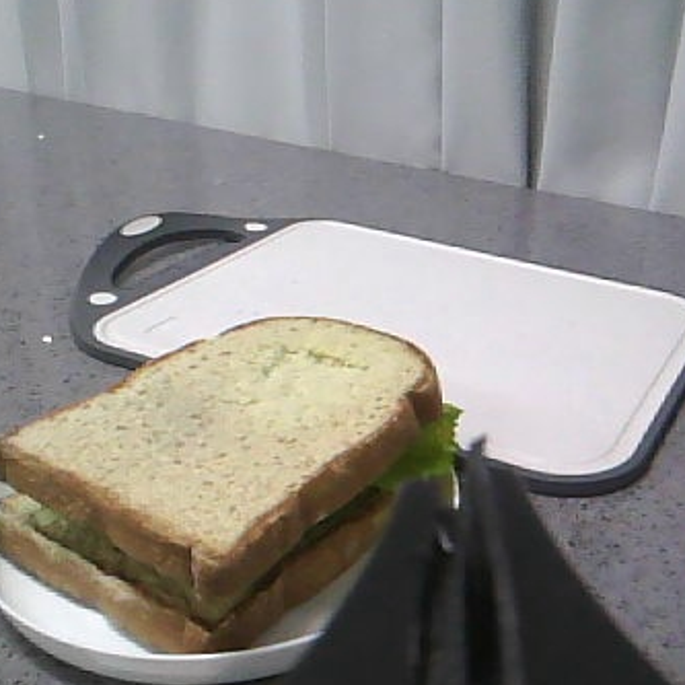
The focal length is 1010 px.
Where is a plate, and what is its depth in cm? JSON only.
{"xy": [70, 630], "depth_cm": 34.8}
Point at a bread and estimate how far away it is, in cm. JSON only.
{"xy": [198, 465], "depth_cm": 34.1}
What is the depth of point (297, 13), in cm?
90.0
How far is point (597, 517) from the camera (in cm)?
43.0
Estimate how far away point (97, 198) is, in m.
0.78
